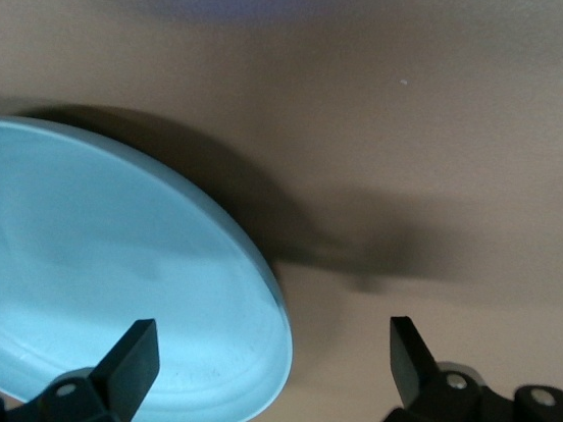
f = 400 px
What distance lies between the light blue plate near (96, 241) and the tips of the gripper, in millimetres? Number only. 91
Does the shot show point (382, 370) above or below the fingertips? below
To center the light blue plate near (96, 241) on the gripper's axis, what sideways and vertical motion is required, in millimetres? 84 left and 29 up
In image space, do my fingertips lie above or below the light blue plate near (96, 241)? below
